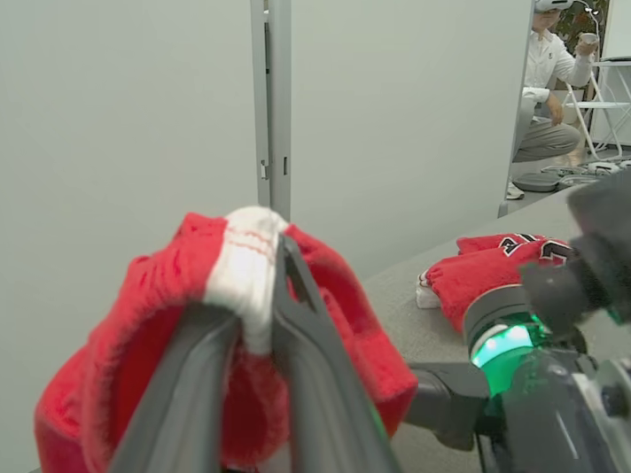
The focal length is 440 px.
(1) What's the distance to the jersey near 486,275 from the camera position? Reply in plain English.
Solution: The jersey near 486,275 sits about 496 mm away.
(2) Say which is more distant from the camera: the spot at 480,271 or the seated person near 546,80. Reply in plain English.
Solution: The seated person near 546,80, I'd say.
(3) How far from the camera would you say the spot at 547,111 is? Reply in plain English.
Solution: It's roughly 2441 mm from the lens.
